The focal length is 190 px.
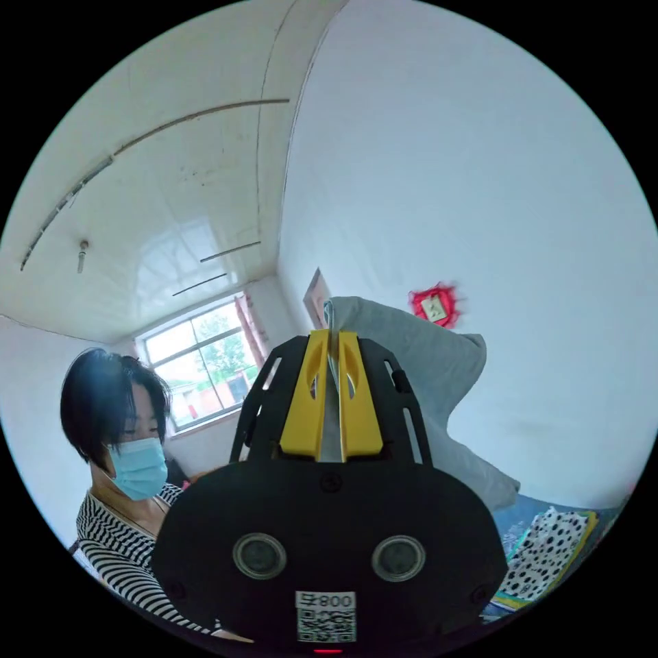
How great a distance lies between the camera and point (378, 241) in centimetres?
90.9

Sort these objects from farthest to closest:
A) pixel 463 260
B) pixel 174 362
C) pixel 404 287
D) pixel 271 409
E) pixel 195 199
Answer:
1. pixel 174 362
2. pixel 195 199
3. pixel 404 287
4. pixel 463 260
5. pixel 271 409

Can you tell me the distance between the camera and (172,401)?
293.6 cm

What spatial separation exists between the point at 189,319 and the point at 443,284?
409.0 centimetres

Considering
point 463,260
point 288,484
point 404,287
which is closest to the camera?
point 288,484

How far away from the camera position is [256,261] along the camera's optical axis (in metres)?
2.792

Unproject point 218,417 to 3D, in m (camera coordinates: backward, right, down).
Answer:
(-3.102, -2.155, 1.605)

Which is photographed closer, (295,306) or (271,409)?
(271,409)

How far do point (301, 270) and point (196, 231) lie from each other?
50.84 inches

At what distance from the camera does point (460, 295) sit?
619 mm

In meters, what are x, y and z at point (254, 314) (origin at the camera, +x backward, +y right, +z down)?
(-3.299, -1.391, -0.336)

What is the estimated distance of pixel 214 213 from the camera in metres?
1.508

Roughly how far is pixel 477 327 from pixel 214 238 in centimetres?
255.0

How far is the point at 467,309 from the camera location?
0.611 metres

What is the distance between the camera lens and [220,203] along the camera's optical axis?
4.720 feet

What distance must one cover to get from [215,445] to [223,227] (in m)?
3.715

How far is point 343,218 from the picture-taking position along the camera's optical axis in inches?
42.27

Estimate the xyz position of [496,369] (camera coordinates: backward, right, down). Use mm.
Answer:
(-556, 618, 135)

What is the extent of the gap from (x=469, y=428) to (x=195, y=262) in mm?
3120

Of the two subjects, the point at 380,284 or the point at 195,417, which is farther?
the point at 195,417

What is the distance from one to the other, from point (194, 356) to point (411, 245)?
3.980 meters

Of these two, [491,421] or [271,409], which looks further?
[491,421]

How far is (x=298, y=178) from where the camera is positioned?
1.327m
